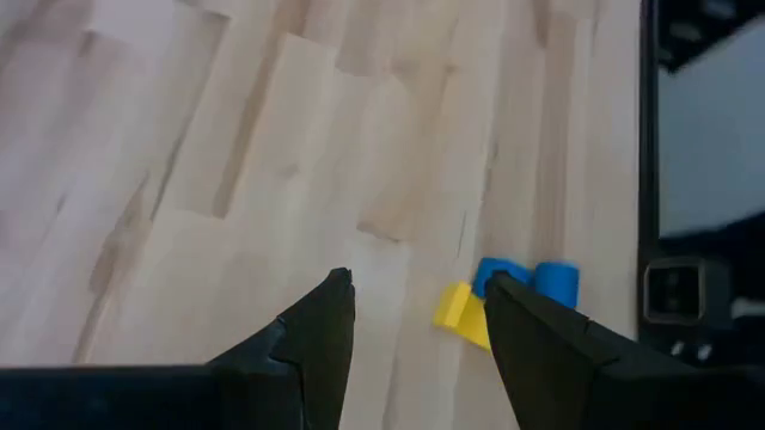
Please say if the blue block at <556, 275> is on the left or right of the tool. To bring the tool in line with the blue block at <556, 275>, nudge it right.
Please say if the yellow block at <460, 315> is on the left or right of the tool. To bring the tool in line with the yellow block at <460, 315>, nudge it right.
How far must you still advance to be level with the yellow block at <460, 315>? Round it. The gripper's remaining advance to be level with the yellow block at <460, 315> is 5in.
How far does the hand need to go straight ahead to be even with the blue block at <556, 275>? Round it. Depth-wise, along the approach, the blue block at <556, 275> lies in front of the fingers by 6in.
